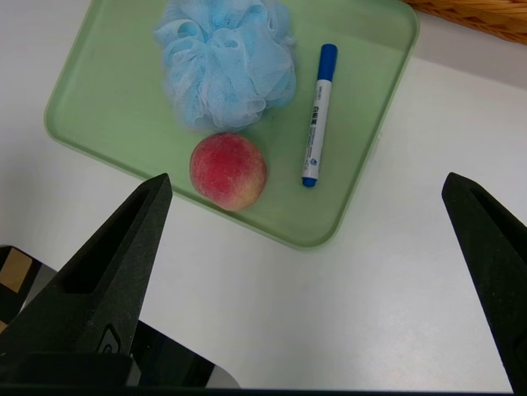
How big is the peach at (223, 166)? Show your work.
Physical span: about 7.3 cm
Edge pixels: (195, 147), (261, 192)
Span in the image = sqrt((261 - 195)^2 + (192 - 147)^2) = 80 px
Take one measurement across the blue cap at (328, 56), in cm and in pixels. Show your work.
Physical span: about 3.7 cm
Edge pixels: (325, 79), (330, 44)
Span in the image = sqrt((330 - 325)^2 + (79 - 44)^2) = 35 px
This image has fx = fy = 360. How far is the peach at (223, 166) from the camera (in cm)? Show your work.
Distance = focal length * physical span / span in the image = 360 * 7.3 / 80 = 32.9 cm
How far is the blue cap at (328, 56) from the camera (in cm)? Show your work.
Distance = focal length * physical span / span in the image = 360 * 3.7 / 35 = 38.1 cm
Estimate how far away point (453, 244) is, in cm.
33.1
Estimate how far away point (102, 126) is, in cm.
42.7
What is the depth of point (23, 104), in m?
0.46
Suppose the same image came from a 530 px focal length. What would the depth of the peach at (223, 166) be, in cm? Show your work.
Distance = focal length * physical span / span in the image = 530 * 7.3 / 80 = 48.4 cm
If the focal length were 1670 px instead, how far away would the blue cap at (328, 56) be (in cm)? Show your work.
Distance = focal length * physical span / span in the image = 1670 * 3.7 / 35 = 176.5 cm
